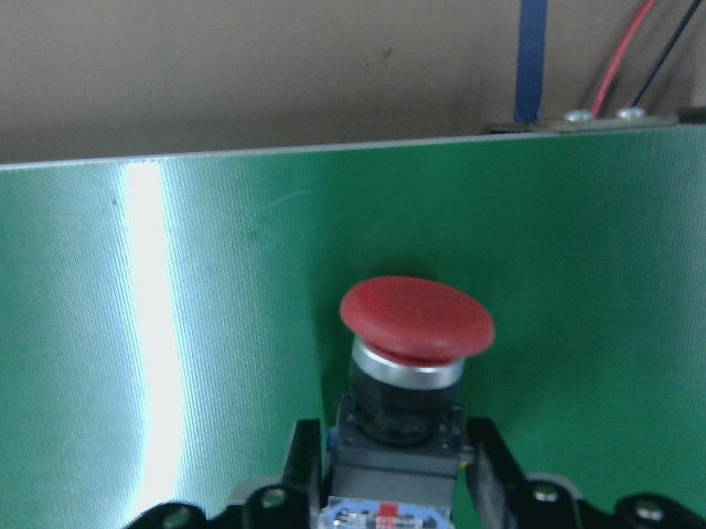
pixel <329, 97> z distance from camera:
21 centimeters.
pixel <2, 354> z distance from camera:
16 centimeters.
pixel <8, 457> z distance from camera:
17 centimeters.
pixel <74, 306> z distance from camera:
16 centimeters.
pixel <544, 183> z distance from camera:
14 centimeters.
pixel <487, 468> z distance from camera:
13 centimeters.
